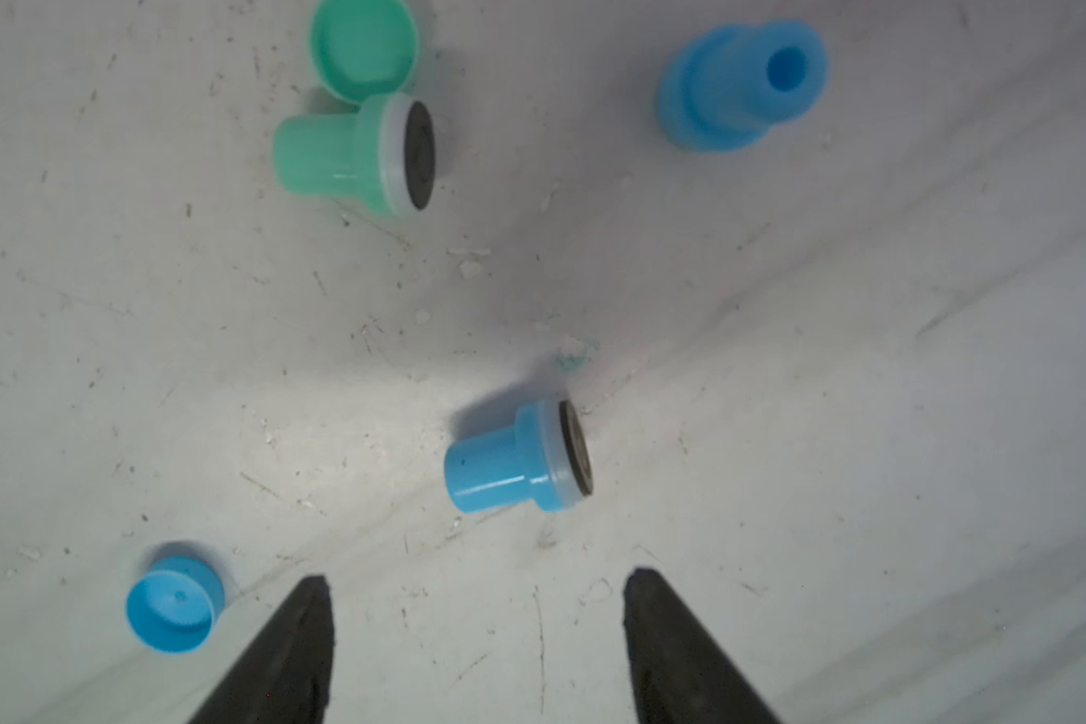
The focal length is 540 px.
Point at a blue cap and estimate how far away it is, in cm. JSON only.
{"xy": [177, 601], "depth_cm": 16.6}
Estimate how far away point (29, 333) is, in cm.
15.3
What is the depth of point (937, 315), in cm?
14.8
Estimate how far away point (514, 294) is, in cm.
14.9
